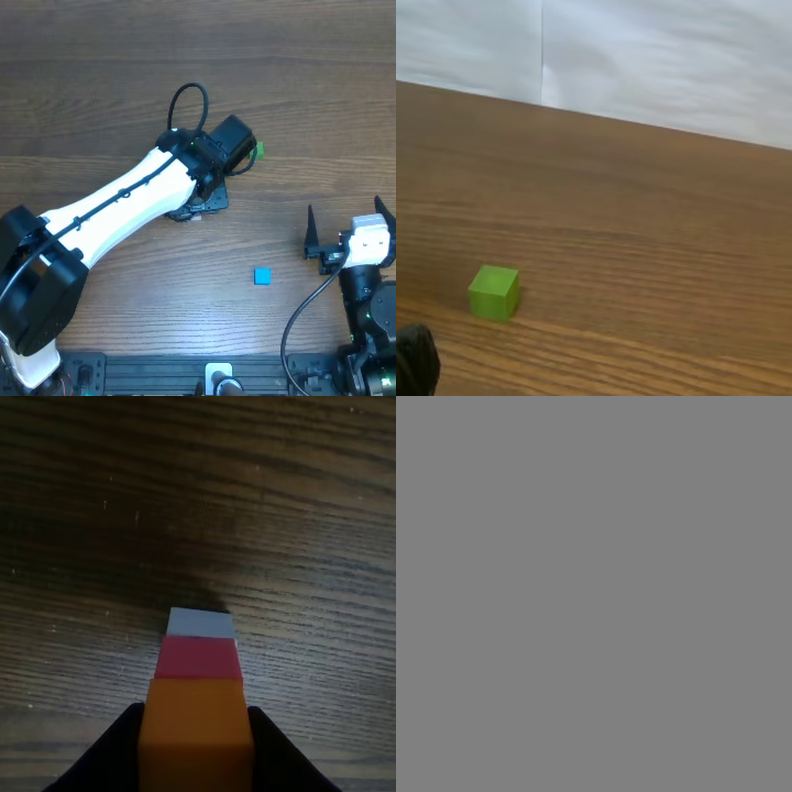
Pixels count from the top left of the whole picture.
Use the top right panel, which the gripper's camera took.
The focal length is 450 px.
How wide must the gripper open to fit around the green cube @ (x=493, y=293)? Approximately 35 millimeters.
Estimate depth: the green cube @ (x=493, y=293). Approximately 303 millimeters.
